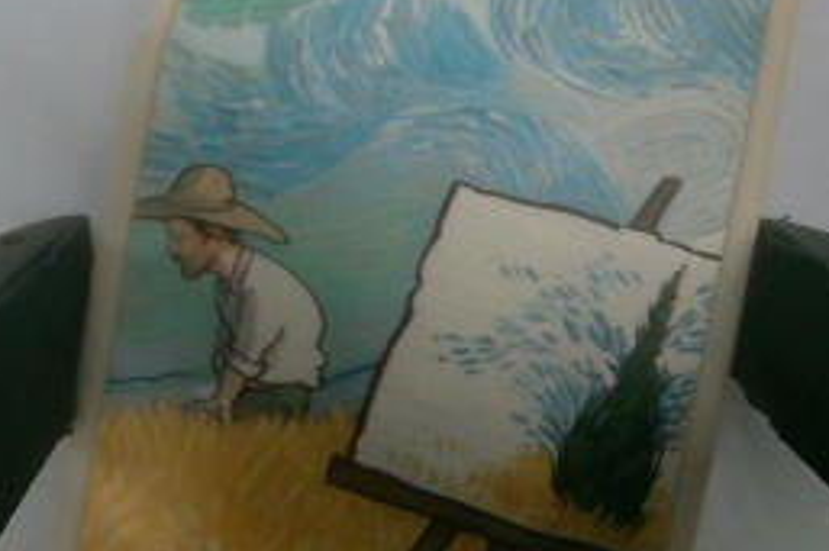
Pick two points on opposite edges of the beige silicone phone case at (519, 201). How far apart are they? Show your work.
Physical size ≈ 7.1 cm
Edges: (122, 134), (749, 241)
Size in the image = √((749 - 122)² + (241 - 134)²) = 636 px
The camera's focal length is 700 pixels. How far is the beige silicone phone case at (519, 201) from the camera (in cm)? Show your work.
Distance from the camera = focal length · physical size / size in the image = 700 · 7.1 / 636 = 7.8 cm
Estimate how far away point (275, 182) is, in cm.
7.5
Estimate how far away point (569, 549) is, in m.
0.076
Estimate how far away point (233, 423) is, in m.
0.075
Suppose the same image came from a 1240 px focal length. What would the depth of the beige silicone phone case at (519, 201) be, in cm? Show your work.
Distance from the camera = focal length · physical size / size in the image = 1240 · 7.1 / 636 = 13.8 cm
